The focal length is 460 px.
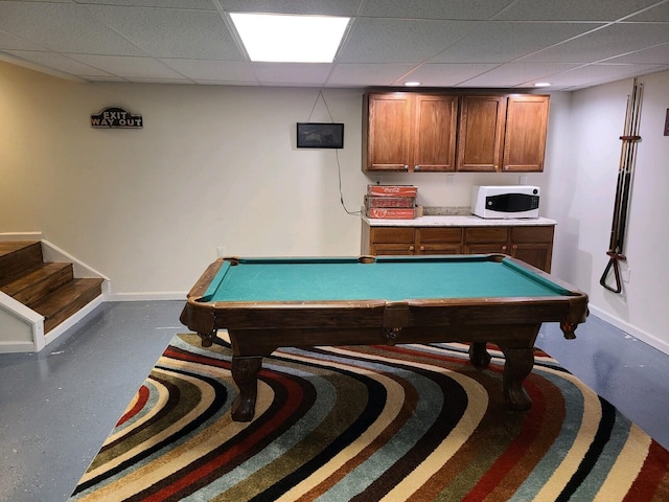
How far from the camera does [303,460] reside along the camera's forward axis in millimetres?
2295

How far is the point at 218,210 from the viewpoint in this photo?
193 inches

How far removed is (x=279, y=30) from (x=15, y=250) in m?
3.34

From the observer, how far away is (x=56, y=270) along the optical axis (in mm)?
4500

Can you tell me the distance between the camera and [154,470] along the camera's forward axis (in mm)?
2207

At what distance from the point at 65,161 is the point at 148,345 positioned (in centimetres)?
223

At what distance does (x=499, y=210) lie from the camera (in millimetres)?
4688

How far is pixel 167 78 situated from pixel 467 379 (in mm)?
3611

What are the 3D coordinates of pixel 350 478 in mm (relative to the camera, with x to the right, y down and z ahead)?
(76, 1069, 2168)

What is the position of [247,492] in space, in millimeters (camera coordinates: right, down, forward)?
(-392, 1081, 2068)

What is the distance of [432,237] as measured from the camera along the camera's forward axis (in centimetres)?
454

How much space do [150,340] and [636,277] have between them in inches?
165

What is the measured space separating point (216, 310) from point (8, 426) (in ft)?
4.99

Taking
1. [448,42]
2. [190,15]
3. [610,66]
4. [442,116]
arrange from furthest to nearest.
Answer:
[442,116], [610,66], [448,42], [190,15]

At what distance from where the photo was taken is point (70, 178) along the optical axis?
4652 mm

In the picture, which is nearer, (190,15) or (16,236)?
(190,15)

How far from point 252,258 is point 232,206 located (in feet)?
5.98

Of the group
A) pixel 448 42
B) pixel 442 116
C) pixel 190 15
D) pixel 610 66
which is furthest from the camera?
pixel 442 116

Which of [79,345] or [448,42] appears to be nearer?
[448,42]

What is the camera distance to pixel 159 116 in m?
4.65

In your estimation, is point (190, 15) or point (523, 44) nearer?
point (190, 15)

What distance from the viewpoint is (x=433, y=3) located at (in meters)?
2.08

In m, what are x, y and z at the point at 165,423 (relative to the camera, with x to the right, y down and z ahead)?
(-0.96, 0.97, 2.61)
